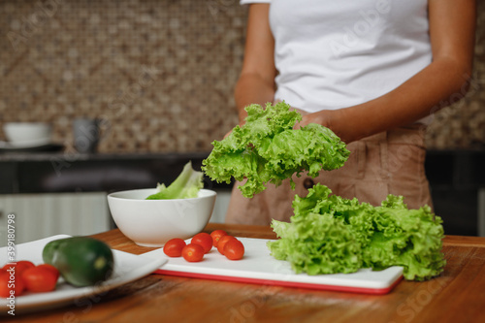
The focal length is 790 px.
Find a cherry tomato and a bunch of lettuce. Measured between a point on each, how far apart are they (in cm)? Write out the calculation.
Cherry tomato: pixel (40, 279), depth: about 88.4 cm
Bunch of lettuce: pixel (359, 237), depth: about 101.9 cm
Offset across the image: about 37.8 cm
Depth offset = 101.9 - 88.4 = 13.5 cm
Distance = sqrt(offset across the image^2 + depth offset^2) = sqrt(37.8^2 + 13.5^2) = 40.1 cm
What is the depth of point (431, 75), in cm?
139.4
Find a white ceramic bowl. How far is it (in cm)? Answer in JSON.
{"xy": [159, 215], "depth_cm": 119.6}
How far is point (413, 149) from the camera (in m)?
1.492
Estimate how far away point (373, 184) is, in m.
1.471
